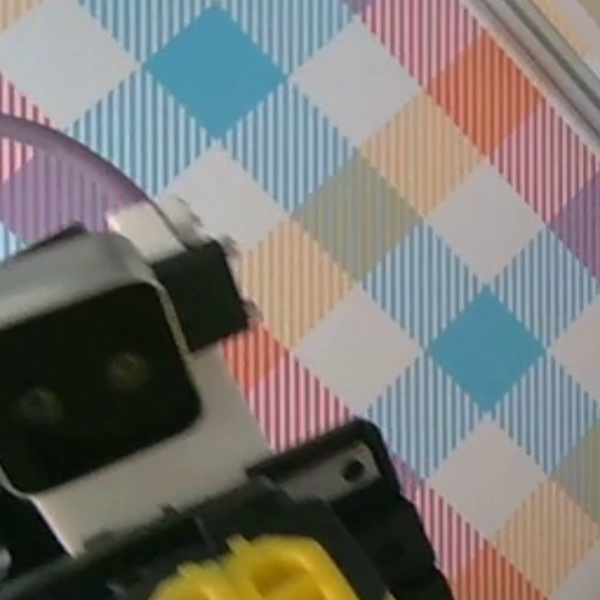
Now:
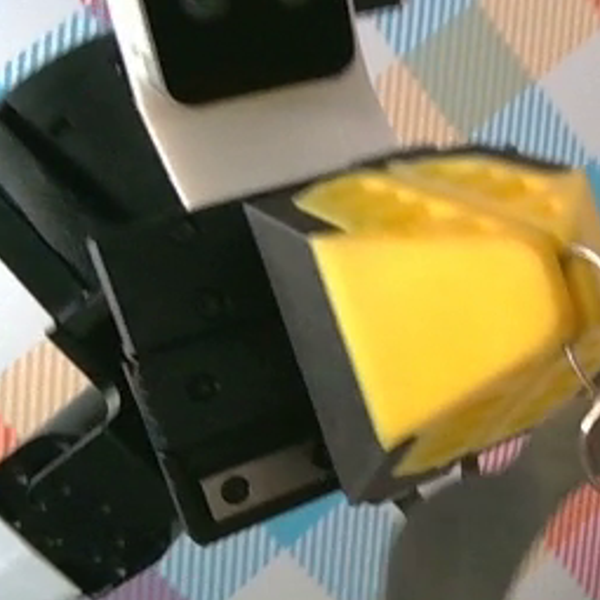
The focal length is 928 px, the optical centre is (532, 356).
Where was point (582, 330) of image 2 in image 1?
moved
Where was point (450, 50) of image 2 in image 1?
[337, 201]
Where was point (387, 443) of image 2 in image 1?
out of view
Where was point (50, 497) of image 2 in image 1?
moved
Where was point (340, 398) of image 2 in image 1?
out of view
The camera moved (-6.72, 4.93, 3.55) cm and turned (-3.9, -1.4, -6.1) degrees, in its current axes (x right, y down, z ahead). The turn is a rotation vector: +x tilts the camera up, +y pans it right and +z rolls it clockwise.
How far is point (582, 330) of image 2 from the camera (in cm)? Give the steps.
Match in image 1: it moved, so can't triangulate
Depth: about 13.2 cm
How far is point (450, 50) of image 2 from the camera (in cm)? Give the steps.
Match in image 1: (337, 201)
Lens distortion: small
Corrected for the turn = (337, 201) rotated by (3.9, 1.4, 6.1) degrees = (379, 117)
Parallax in x = 379 - 450 = -71 px
Pixels from centre = 379 - 532 = -153 px
Depth = (focal length * move right - pixels from centre * move ahead) / parallax = (928 * (-6.72) - (-153) * 3.55) / (-71) = (-6236.16 - (-543.15)) / (-71) = -5693.01 / (-71) = 80.2 cm
